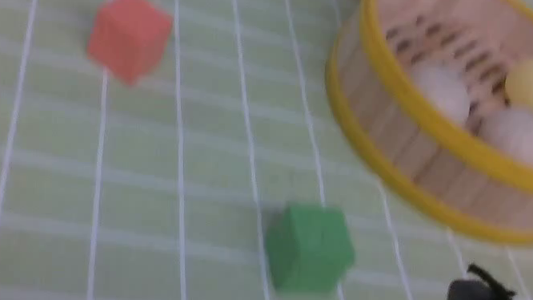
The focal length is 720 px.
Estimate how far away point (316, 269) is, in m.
0.399
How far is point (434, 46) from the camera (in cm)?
60.1
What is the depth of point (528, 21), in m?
0.613
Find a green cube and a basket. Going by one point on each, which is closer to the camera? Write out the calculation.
Green cube: pixel (308, 245), depth ~ 39.6 cm
Basket: pixel (436, 15), depth ~ 62.0 cm
Compare the depths: 39.6 < 62.0
Closer: green cube
